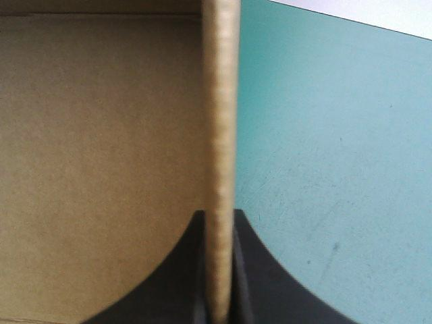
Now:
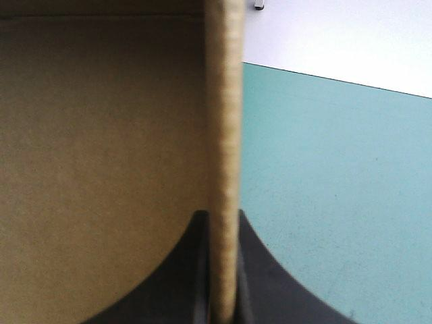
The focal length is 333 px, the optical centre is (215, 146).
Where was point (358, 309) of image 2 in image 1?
[344, 242]
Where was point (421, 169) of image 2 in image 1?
out of view
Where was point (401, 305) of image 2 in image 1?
[387, 244]
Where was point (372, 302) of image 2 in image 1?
[358, 238]
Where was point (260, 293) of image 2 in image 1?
on the gripper
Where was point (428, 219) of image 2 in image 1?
out of view
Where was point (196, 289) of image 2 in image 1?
on the gripper
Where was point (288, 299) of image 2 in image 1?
on the gripper
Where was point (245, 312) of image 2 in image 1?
on the gripper
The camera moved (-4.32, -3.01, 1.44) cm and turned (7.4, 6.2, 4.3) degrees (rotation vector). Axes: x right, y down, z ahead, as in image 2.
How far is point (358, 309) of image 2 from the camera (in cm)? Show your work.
Match in image 1: (344, 242)
Lens distortion: small
Corrected for the turn = (344, 242) rotated by (-7.4, -6.2, -4.3) degrees = (317, 277)
Shift in x = 317 - 358 = -41 px
Pixels from centre = 317 - 215 = 102 px
Depth = (focal length * move right - pixels from centre * move ahead) / shift = (333 * (-4.32) - 102 * 1.44) / (-41) = (-1438.56 - 146.88) / (-41) = -1585.44 / (-41) = 38.7 cm
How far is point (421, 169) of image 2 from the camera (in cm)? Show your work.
Match in image 1: out of view, so can't triangulate
Estimated depth ≈ 47.9 cm
